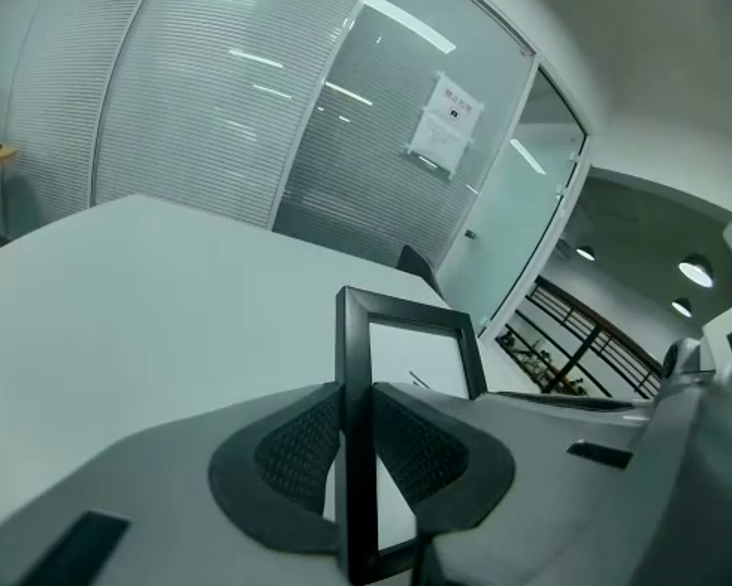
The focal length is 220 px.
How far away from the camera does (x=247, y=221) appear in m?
1.086

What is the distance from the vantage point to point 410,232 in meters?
1.390

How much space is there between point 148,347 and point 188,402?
87mm

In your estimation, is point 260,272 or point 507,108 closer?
point 260,272

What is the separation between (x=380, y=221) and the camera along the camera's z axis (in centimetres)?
130.0

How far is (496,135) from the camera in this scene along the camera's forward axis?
116.7 centimetres

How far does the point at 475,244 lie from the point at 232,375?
239.9 cm

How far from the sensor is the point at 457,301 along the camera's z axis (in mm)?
2399

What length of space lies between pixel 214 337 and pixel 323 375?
0.151m

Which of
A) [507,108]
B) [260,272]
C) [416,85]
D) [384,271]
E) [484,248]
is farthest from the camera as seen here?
[484,248]

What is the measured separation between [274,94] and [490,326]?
252.8cm

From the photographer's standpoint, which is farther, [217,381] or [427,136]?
[427,136]

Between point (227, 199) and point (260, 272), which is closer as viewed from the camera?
point (260, 272)

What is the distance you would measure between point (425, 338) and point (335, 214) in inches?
45.96

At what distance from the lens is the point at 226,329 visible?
27.3 cm

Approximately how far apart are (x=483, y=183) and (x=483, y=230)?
0.875 metres

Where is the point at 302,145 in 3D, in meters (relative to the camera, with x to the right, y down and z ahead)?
(-0.312, -0.734, 0.966)

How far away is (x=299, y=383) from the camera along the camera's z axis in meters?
0.262

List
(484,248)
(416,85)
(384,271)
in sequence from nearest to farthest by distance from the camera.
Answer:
(384,271), (416,85), (484,248)

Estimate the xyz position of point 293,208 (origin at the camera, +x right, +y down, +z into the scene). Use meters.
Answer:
(-0.387, -0.453, 1.122)

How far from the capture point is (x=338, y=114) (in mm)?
924

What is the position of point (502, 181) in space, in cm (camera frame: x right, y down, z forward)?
(122.8, -96.8, 171.0)

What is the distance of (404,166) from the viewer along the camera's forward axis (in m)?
1.155
